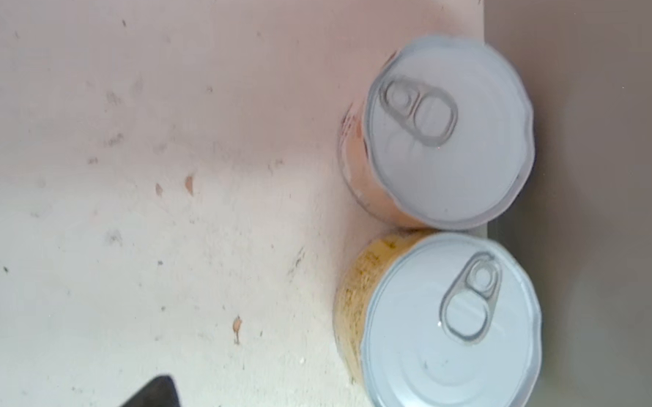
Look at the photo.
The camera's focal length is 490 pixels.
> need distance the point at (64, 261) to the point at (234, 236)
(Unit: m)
0.066
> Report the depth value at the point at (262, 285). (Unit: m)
0.241
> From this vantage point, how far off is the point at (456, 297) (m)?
0.191
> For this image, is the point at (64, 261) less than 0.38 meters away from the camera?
yes
